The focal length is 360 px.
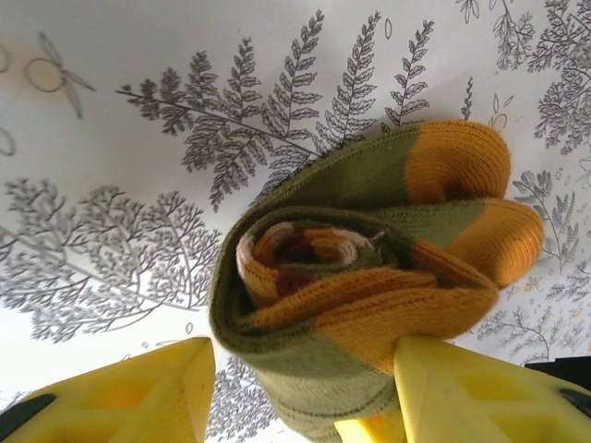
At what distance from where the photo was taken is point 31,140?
0.08 metres

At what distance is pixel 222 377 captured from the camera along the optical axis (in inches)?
5.69

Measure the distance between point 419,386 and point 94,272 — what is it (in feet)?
0.30

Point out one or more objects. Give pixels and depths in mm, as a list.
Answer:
- olive-green sock [369, 240]: 100 mm

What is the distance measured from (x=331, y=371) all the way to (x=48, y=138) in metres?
0.09

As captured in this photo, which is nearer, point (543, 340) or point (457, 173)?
point (457, 173)

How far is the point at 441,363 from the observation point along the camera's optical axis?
0.242 ft

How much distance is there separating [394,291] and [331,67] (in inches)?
2.54

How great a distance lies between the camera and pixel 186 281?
0.382 feet

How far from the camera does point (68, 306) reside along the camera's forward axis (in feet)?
0.34

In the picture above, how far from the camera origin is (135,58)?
0.270 feet

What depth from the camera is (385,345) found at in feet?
0.29

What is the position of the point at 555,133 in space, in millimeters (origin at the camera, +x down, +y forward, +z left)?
(-40, 160, -115)

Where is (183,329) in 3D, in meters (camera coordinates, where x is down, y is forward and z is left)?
(0.037, 0.125, 0.040)

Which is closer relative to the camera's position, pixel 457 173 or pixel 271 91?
pixel 271 91

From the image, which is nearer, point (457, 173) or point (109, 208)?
point (109, 208)

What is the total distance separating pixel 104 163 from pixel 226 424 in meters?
0.13

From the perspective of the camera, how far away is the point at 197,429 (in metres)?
0.08
